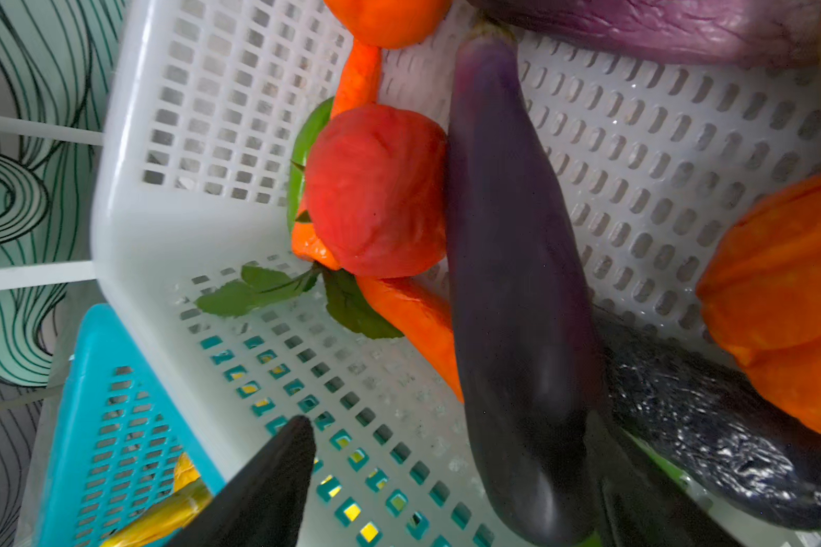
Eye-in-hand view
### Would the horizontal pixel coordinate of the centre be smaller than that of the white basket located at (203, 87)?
No.

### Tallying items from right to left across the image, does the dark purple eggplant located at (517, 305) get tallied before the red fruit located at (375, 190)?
Yes.

